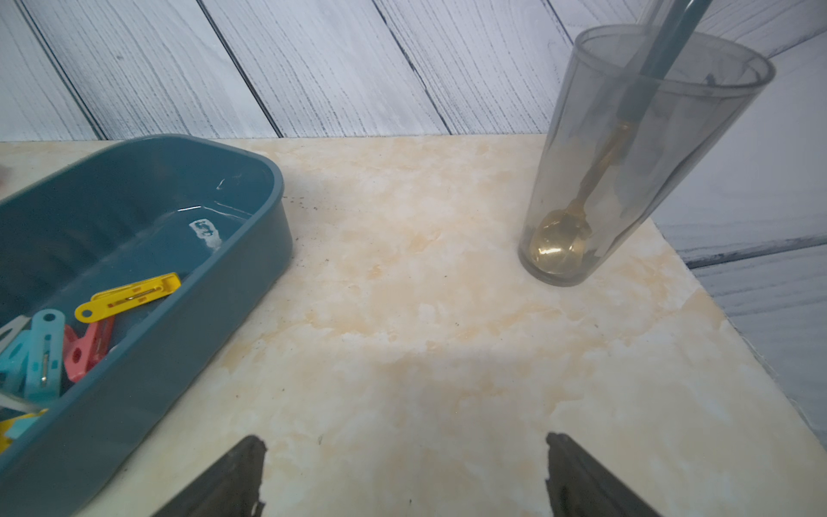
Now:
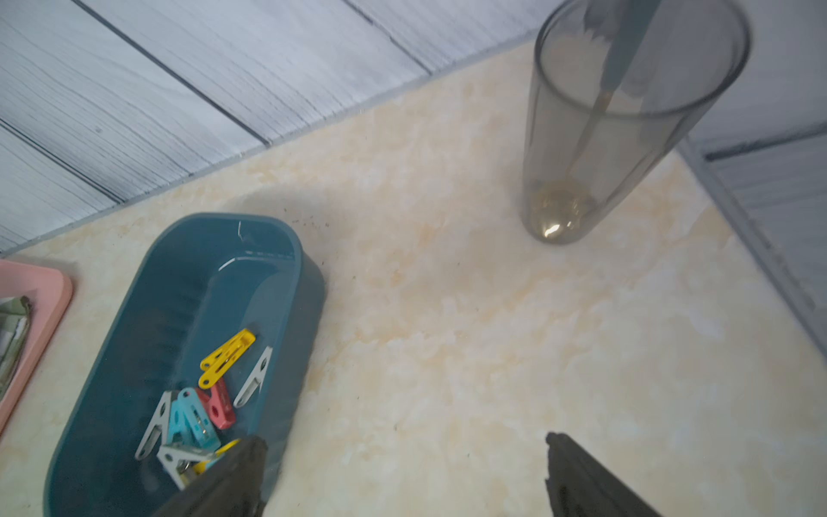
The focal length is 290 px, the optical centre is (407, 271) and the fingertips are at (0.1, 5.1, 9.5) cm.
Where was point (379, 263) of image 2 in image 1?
[360, 254]
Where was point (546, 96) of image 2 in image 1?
[584, 72]
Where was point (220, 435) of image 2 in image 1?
[65, 388]
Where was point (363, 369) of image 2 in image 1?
[303, 356]
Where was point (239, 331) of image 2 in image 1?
[164, 273]
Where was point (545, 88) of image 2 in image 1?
[584, 63]
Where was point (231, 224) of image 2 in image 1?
[214, 159]
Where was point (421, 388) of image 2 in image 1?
[369, 397]
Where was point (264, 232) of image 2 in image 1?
[246, 184]
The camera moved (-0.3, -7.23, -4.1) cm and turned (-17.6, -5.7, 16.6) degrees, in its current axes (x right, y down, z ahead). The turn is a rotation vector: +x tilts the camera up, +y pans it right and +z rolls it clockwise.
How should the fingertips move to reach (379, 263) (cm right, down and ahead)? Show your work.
Match in image 1: (360, 254)
Lens distortion: small
With the camera's turn undone = (360, 254) rotated by (17.6, 5.7, -16.6) degrees = (371, 173)
Disparity in y = 173 - 263 = -90 px
Pixels from centre = 173 - 271 = -98 px
Depth = (focal length * move down - pixels from centre * move ahead) / disparity = (290 * (-7.23) - (-98) * (-4.1)) / (-90) = (-2096.7 - 401.8) / (-90) = -2498.5 / (-90) = 27.8 cm
Right of the camera = (x - centre x) * depth / focal length = (379 - 407) * 27.8 / 290 = -2.7 cm
Down from the camera = (y - centre y) * depth / focal length = (263 - 271) * 27.8 / 290 = -0.8 cm
From the fingertips = (right, down, depth) - fingertips = (-2.7, -0.8, 27.8) - (0.1, 5.1, 9.5) = (-2.8, -5.9, 18.3) cm
Between the fingers? no
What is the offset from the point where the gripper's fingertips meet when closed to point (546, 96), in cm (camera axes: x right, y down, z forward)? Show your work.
Match in image 1: (584, 72)
Lens distortion: small
With the camera's turn undone = (584, 72) rotated by (17.6, 5.7, -16.6) degrees = (594, -206)
Disparity in y = -206 - 96 = -302 px
Pixels from centre = -206 - 271 = -477 px
Depth = (focal length * move down - pixels from centre * move ahead) / disparity = (290 * (-7.23) - (-477) * (-4.1)) / (-302) = (-2096.7 - 1955.7) / (-302) = -4052.4 / (-302) = 13.4 cm
Right of the camera ~ 6.4 cm
Down from the camera ~ -7.5 cm
From the fingertips = (right, down, depth) - fingertips = (6.4, -7.5, 13.4) - (0.1, 5.1, 9.5) = (6.3, -12.6, 3.9) cm
Between the fingers? no
